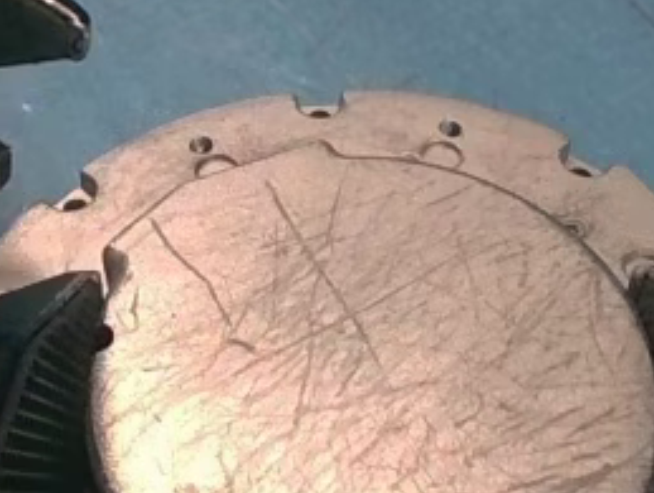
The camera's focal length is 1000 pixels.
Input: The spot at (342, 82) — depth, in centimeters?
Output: 18.6 centimetres
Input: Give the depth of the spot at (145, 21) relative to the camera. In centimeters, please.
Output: 19.2 centimetres
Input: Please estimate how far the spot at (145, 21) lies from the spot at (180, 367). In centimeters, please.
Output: 11.1 centimetres
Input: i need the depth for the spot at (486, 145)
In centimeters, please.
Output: 12.1 centimetres
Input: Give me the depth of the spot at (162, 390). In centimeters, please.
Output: 9.6 centimetres
